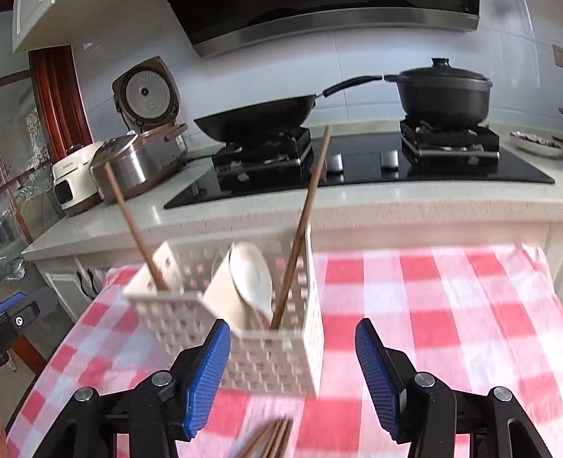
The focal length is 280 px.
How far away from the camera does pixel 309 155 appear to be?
2.131 ft

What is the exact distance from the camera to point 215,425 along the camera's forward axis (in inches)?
8.58

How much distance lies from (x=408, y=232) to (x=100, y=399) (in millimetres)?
416

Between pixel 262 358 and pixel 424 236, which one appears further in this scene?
pixel 424 236

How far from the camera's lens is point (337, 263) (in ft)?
1.36

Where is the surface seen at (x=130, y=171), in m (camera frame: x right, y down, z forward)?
(-0.432, -0.174, 0.704)

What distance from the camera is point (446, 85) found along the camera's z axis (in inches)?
16.75

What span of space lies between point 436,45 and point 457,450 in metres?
1.01

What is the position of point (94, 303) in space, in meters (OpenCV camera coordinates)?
(-0.384, 0.140, 0.458)

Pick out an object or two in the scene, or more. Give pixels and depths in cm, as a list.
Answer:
- white perforated utensil basket (272, 347): 19.1 cm
- white spoon (251, 280): 24.4 cm

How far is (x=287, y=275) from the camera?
8.81 inches

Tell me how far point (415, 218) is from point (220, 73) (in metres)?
0.84

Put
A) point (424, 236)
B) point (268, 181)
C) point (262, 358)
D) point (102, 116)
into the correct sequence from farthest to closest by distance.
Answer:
point (102, 116)
point (268, 181)
point (424, 236)
point (262, 358)

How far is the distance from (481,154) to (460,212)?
26.5cm

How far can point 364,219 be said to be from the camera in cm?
38.1

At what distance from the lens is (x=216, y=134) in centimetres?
62.2

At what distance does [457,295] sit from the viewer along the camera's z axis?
299 millimetres

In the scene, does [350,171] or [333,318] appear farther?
[350,171]
